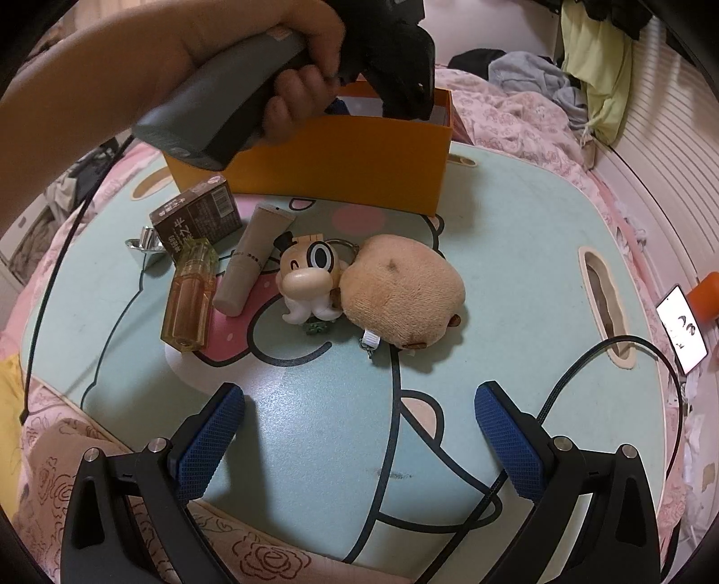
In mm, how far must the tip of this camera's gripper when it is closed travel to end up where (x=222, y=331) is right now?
80

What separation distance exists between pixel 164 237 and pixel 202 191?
3.9 centimetres

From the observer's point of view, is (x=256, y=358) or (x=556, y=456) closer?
(x=556, y=456)

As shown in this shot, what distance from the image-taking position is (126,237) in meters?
0.205

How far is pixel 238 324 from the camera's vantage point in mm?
142

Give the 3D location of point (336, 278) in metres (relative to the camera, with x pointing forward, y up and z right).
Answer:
(0.127, 0.009, -0.011)

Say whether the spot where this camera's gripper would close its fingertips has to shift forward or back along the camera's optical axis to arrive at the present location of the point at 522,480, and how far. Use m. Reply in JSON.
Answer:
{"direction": "back", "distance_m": 0.066}

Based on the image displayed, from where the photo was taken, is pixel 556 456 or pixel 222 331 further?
pixel 222 331

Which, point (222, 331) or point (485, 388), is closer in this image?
point (485, 388)

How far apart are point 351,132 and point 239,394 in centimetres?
16.2

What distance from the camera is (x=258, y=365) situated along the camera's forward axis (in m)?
0.128

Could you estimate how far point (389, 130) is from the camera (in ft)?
0.480

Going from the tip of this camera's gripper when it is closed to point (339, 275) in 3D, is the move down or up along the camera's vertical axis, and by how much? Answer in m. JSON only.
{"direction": "up", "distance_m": 0.047}

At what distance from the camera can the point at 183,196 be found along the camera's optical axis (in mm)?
147

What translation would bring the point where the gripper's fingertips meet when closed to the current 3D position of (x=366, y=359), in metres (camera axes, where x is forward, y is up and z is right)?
(-0.002, 0.008, 0.002)

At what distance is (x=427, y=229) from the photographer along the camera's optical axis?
7.16 inches

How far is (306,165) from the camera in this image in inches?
7.19

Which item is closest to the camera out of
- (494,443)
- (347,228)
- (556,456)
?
(556,456)

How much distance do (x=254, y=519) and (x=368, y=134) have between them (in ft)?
0.708

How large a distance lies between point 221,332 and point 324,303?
0.064 metres

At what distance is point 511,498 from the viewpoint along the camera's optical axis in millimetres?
81

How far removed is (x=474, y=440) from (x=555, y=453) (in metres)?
0.049

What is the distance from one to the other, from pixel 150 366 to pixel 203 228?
9.7 cm

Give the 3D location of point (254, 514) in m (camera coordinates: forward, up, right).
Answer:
(0.085, -0.093, -0.046)

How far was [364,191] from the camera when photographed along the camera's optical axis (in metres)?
0.189

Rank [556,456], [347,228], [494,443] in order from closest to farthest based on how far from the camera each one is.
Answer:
[556,456]
[494,443]
[347,228]

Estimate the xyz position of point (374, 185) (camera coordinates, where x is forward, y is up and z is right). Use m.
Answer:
(0.183, 0.079, 0.010)
